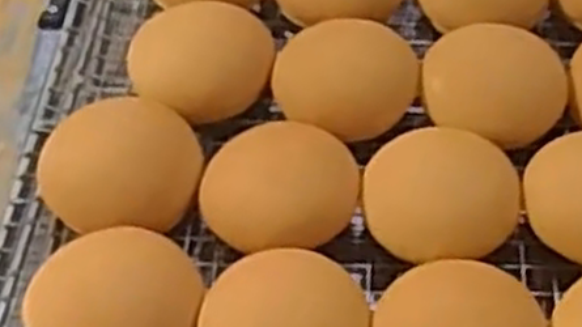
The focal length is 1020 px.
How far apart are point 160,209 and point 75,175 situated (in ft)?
0.191

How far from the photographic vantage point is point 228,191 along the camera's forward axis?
0.654 meters

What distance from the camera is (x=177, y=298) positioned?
1.955 ft

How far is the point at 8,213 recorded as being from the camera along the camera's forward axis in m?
0.703

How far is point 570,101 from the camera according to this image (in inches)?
26.55

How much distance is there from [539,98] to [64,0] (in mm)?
382

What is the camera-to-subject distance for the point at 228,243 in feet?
2.146

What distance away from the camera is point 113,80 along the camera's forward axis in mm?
750

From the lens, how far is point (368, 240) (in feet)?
2.127

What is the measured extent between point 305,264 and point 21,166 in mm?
240

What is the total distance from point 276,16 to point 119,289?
0.279m

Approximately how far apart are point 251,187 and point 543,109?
0.201 metres

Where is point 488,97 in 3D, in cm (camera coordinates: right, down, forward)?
(13.3, -4.5, 67.9)

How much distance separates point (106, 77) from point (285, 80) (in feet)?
0.445

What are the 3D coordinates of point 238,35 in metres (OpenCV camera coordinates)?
(-0.036, -0.090, 0.727)

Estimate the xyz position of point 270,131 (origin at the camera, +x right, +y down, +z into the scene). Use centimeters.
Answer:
(-1.3, -2.1, 66.2)

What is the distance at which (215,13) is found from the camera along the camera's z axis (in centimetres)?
73.3

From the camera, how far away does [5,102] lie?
77.3 centimetres
